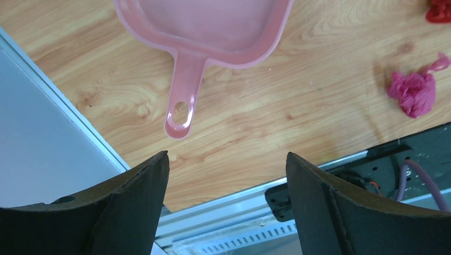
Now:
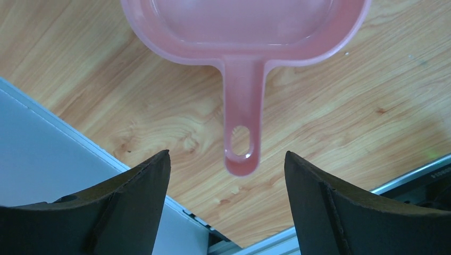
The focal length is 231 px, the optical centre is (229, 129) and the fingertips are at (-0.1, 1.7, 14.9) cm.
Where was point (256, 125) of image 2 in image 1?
[192, 103]
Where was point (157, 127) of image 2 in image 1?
[119, 91]
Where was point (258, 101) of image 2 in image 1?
[197, 87]
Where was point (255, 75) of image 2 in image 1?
[198, 67]
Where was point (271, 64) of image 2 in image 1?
[210, 62]
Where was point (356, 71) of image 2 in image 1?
[274, 83]
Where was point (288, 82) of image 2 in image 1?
[226, 79]
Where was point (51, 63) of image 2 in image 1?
[40, 16]
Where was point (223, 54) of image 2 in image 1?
[178, 46]
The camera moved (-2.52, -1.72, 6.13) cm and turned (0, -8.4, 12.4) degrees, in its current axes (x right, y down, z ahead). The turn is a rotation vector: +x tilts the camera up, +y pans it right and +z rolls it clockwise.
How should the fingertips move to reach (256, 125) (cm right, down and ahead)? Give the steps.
Match in image 1: (192, 103)
Lens distortion: small
Without the rotation = (192, 103) rotated by (0, 8.4, -12.4) degrees = (221, 108)
Parallax in x = 221 - 256 = -35 px
Pixels from centre = 221 - 229 = -8 px
Depth = (focal length * move right - pixels from centre * move ahead) / parallax = (231 * (-2.52) - (-8) * 6.13) / (-35) = (-582.12 - (-49.04)) / (-35) = -533.08 / (-35) = 15.2 cm
Right of the camera = (x - centre x) * depth / focal length = (256 - 229) * 15.2 / 231 = 1.8 cm
Down from the camera = (y - centre y) * depth / focal length = (125 - 129) * 15.2 / 231 = -0.3 cm
From the fingertips = (right, down, depth) - fingertips = (1.8, -0.3, 15.2) - (-0.1, 1.7, 14.9) = (1.9, -2.0, 0.3) cm
Between the fingers? no
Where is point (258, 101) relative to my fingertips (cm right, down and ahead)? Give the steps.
Match in image 1: (197, 87)
Lens distortion: small
Without the rotation = (197, 87) rotated by (0, 8.4, -12.4) degrees = (223, 92)
Parallax in x = 223 - 258 = -35 px
Pixels from centre = 223 - 229 = -6 px
Depth = (focal length * move right - pixels from centre * move ahead) / parallax = (231 * (-2.52) - (-6) * 6.13) / (-35) = (-582.12 - (-36.78)) / (-35) = -545.34 / (-35) = 15.6 cm
Right of the camera = (x - centre x) * depth / focal length = (258 - 229) * 15.6 / 231 = 2.0 cm
Down from the camera = (y - centre y) * depth / focal length = (101 - 129) * 15.6 / 231 = -1.9 cm
From the fingertips = (right, down, depth) - fingertips = (2.0, -1.9, 15.6) - (-0.1, 1.7, 14.9) = (2.1, -3.6, 0.7) cm
Between the fingers? no
